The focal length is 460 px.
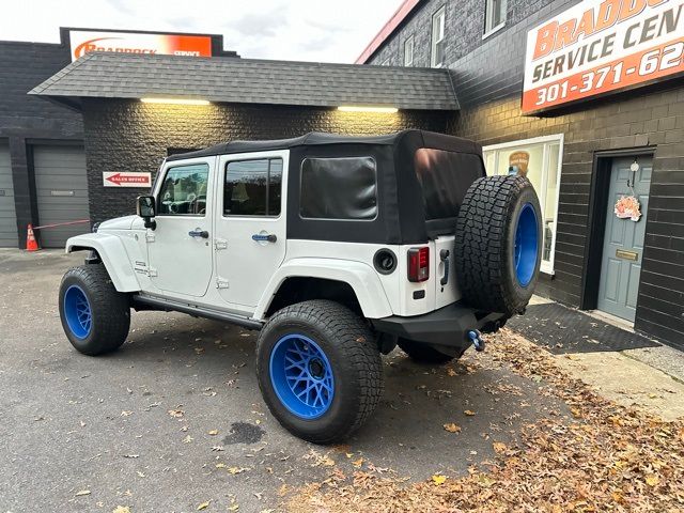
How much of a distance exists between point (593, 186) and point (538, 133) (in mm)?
1507

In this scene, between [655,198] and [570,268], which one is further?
[570,268]

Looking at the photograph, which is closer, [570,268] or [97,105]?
[570,268]

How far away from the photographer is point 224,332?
5.70m

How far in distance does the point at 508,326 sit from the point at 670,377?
73.2 inches

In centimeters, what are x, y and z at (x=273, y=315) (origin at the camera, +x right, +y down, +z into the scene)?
(-50, 43, 338)

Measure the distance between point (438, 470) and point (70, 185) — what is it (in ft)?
43.0

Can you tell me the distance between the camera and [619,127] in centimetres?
587

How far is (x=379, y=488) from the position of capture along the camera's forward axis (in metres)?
2.76

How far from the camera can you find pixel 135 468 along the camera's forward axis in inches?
116

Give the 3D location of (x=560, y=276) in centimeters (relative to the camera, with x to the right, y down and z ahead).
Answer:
(330, 30, 701)

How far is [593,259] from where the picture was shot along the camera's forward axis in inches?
254

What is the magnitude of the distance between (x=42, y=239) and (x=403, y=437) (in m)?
12.9

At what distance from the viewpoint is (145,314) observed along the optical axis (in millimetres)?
6629

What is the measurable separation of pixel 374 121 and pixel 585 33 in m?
5.17

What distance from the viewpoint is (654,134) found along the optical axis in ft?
17.5

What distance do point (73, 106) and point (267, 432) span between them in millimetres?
9789

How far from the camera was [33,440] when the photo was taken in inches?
128

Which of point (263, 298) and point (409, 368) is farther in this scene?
point (409, 368)

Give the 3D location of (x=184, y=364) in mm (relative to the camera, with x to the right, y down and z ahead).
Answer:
(-1596, 1098, 4707)

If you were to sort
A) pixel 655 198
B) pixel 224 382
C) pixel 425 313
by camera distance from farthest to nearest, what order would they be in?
pixel 655 198 → pixel 224 382 → pixel 425 313

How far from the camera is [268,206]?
360cm

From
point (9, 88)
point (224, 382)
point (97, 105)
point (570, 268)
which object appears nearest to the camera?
point (224, 382)
